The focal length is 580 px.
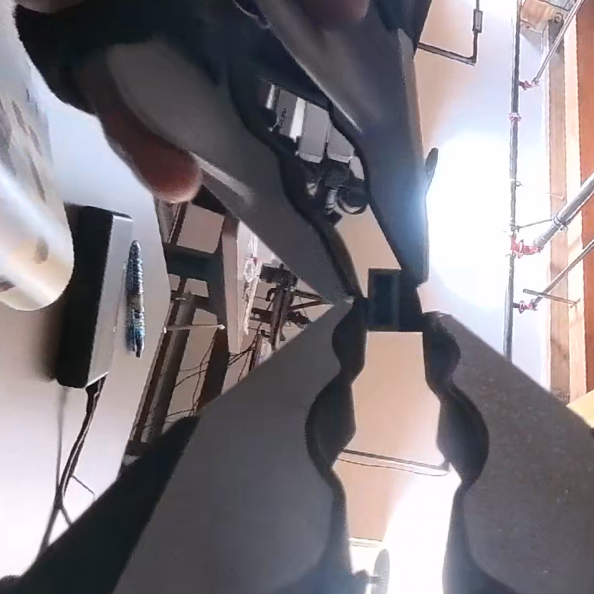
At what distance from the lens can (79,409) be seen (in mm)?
522

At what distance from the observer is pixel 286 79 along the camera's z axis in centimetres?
19.4

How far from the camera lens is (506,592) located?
0.203 ft

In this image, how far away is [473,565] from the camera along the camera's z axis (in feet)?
0.216

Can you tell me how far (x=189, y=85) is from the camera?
15.4cm

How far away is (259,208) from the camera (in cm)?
16.4
